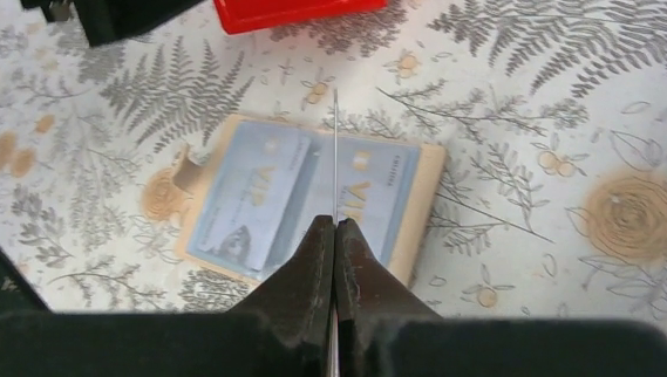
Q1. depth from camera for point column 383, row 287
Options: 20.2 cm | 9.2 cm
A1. 9.2 cm

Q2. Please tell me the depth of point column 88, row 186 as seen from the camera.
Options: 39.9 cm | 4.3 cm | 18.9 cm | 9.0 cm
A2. 39.9 cm

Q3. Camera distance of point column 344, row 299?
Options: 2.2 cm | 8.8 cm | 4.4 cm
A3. 8.8 cm

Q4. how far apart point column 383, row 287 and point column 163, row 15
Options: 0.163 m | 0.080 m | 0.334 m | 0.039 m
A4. 0.163 m

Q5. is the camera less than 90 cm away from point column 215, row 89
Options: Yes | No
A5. Yes

